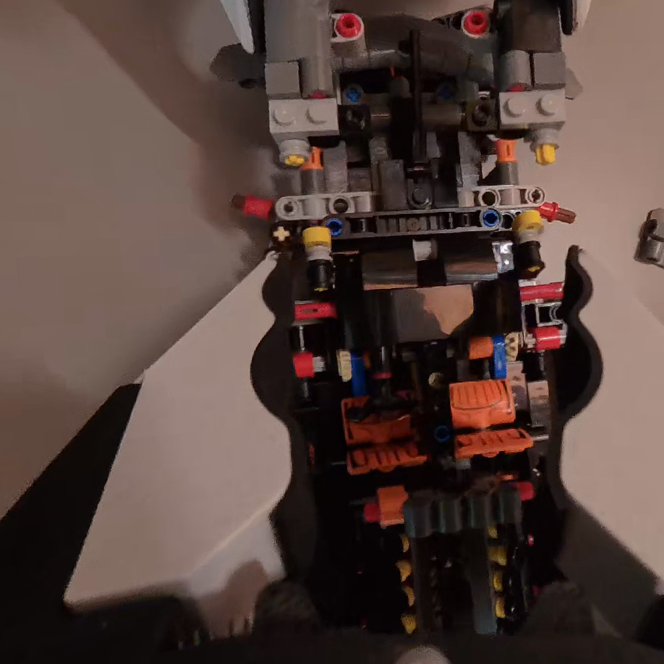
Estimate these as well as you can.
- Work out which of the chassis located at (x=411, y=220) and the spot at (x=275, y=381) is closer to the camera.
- the spot at (x=275, y=381)
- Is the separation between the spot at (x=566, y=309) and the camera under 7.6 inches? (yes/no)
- yes
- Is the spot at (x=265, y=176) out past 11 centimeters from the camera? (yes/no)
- yes
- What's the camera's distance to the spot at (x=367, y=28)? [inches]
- 5.7 inches
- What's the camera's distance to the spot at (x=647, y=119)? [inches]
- 7.7 inches
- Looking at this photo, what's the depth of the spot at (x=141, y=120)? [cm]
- 19.7 centimeters
